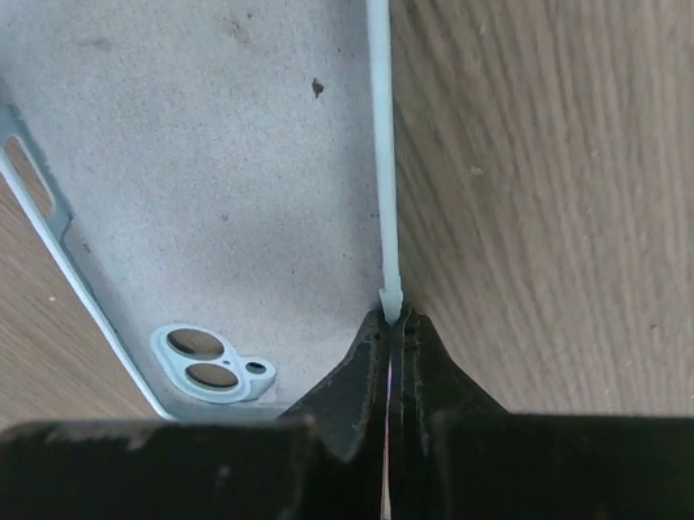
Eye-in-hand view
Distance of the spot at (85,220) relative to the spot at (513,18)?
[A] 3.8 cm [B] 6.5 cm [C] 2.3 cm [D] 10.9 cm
[D]
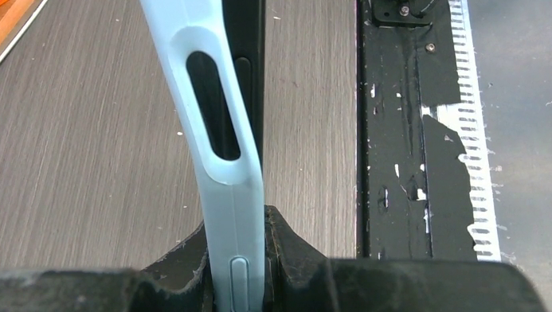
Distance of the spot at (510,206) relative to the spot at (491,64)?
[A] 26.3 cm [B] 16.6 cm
[B]
